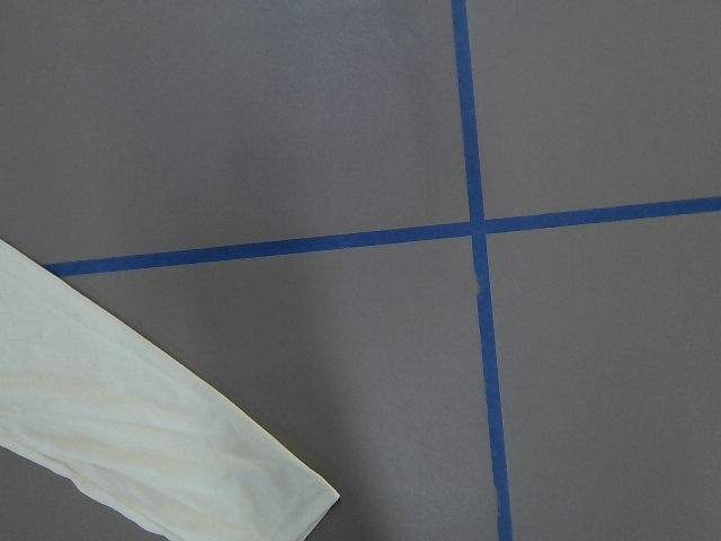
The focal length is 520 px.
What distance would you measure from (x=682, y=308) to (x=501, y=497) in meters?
0.181

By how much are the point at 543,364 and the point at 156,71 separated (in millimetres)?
337

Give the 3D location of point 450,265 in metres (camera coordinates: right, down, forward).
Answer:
(0.061, -0.002, 0.360)

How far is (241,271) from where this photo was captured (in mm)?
364

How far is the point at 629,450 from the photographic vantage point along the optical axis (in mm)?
362

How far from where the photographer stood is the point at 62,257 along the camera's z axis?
0.366 meters

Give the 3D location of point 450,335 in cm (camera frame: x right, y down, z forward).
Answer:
(6.1, 4.6, 36.2)

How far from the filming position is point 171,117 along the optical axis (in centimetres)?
36.2

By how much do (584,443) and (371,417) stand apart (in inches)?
5.87

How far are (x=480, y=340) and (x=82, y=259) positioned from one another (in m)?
0.284

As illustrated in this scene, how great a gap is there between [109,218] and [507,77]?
0.958ft

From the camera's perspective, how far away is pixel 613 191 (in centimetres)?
35.6

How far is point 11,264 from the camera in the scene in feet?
1.201

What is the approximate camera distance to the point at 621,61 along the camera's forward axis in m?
0.354

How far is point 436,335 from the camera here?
362mm

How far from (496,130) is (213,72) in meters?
0.199

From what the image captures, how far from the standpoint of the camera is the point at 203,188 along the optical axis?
0.362 meters

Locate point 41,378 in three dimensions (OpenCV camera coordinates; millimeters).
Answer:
(-227, 77, 368)
